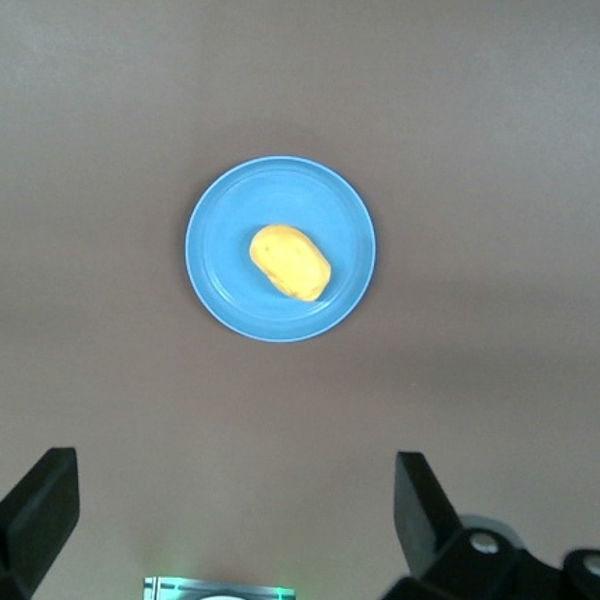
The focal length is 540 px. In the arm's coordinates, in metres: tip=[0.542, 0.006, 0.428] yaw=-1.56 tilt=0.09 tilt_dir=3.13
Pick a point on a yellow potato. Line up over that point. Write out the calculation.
Yellow potato: at (283, 251)
Where the gripper would land: (262, 247)
Error right in the image ≈ 0.021 m
Error up in the image ≈ -0.004 m
Image right, in the arm's axes = (cos(yaw), sin(yaw)) = (cos(-1.56), sin(-1.56)) = (0.011, -1.000)
Image up, in the arm's axes = (-sin(yaw), cos(yaw)) = (1.000, 0.011)
Move = error right × image right + error up × image up = 0.021 × (0.011, -1.000) + (-0.004) × (1.000, 0.011) = (-0.004, -0.021) m
Goal = tip + move = (0.542, 0.006) + (-0.004, -0.021) = (0.538, -0.015) m
Length of the move = √((-0.004)² + (-0.021)²) = 0.021 m
Already lined up (within 0.02 m)? 0.021 ≥ 0.02, so no
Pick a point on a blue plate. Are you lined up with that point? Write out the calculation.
Blue plate: at (275, 189)
Where the gripper would land: (262, 247)
Error right in the image ≈ 0.014 m
Error up in the image ≈ 0.056 m
Image right, in the arm's axes = (cos(yaw), sin(yaw)) = (cos(-1.56), sin(-1.56)) = (0.011, -1.000)
Image up, in the arm's axes = (-sin(yaw), cos(yaw)) = (1.000, 0.011)
Move = error right × image right + error up × image up = 0.014 × (0.011, -1.000) + 0.056 × (1.000, 0.011) = (0.056, -0.013) m
Goal = tip + move = (0.542, 0.006) + (0.056, -0.013) = (0.598, -0.007) m
Length of the move = √(0.056² + (-0.013)²) = 0.057 m
Lined up (within 0.02 m)? 0.057 ≥ 0.02, so no
